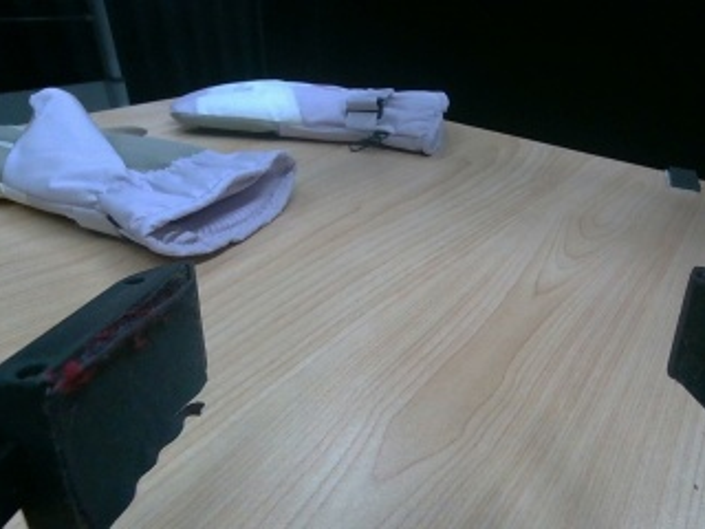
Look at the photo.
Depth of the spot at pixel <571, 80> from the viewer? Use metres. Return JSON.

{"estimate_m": 0.455}

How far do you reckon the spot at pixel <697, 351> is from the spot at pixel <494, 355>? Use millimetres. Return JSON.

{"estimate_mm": 113}

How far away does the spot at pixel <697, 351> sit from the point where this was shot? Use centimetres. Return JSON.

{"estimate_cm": 8.1}

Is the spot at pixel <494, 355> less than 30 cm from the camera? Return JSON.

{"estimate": true}

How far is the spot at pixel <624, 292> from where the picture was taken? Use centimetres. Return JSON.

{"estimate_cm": 22.8}

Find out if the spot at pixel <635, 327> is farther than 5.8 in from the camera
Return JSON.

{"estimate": true}

